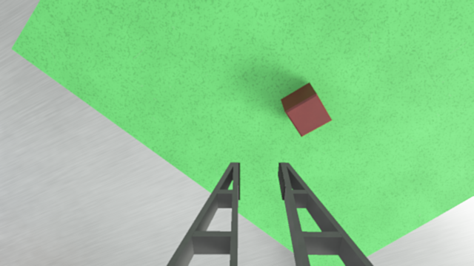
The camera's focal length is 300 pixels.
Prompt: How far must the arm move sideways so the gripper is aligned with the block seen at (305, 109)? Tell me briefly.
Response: Around 42 mm to the right.

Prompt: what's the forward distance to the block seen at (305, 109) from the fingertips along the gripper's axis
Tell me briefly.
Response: 87 mm along the approach axis.

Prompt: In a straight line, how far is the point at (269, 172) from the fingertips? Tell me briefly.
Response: roughly 147 mm

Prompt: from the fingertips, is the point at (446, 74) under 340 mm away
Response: Yes

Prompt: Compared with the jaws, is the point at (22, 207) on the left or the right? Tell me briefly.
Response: Left, I think.

